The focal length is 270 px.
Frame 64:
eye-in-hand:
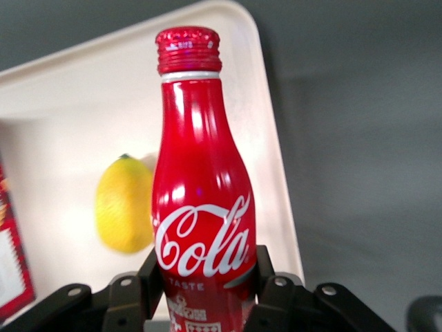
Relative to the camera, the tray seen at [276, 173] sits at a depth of 225 millimeters.
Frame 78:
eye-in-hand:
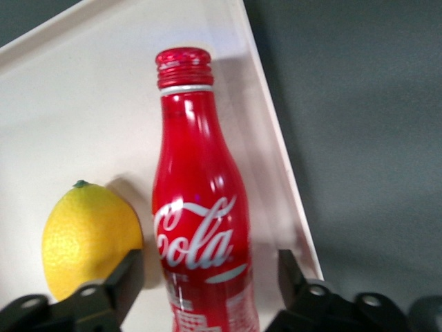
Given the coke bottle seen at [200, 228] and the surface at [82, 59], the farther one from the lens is the surface at [82, 59].
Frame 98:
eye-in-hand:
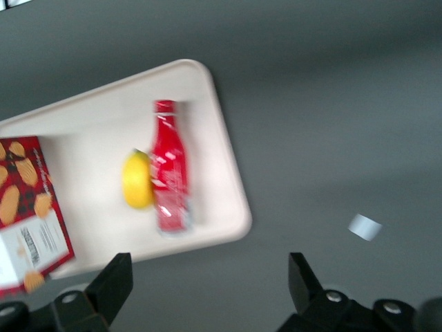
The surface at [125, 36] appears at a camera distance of 386 millimeters.
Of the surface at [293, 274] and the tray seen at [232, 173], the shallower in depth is the surface at [293, 274].
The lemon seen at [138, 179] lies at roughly 362 millimeters from the camera.
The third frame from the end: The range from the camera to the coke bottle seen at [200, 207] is 103 millimeters.
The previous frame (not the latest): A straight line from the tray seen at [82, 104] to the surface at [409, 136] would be 204 millimeters long.
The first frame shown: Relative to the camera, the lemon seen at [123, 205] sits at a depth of 203 millimeters.
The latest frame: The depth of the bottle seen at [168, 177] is 359 millimeters.
